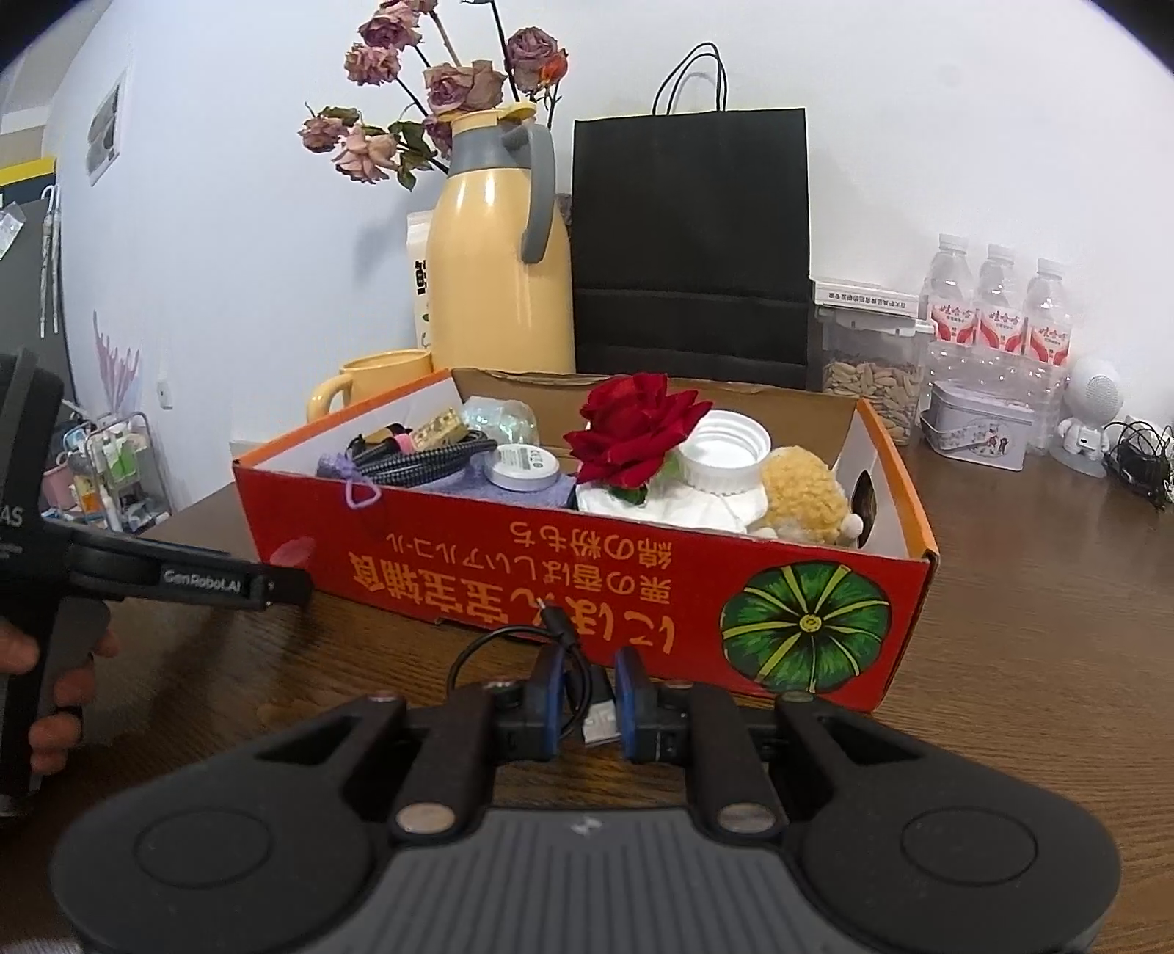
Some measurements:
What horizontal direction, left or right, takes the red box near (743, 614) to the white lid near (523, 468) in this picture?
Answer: Left
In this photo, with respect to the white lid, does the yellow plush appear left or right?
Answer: Right
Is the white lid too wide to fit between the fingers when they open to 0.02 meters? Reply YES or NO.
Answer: YES
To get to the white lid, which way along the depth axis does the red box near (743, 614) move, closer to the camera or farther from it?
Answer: Farther
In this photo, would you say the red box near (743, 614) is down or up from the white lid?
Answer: Down
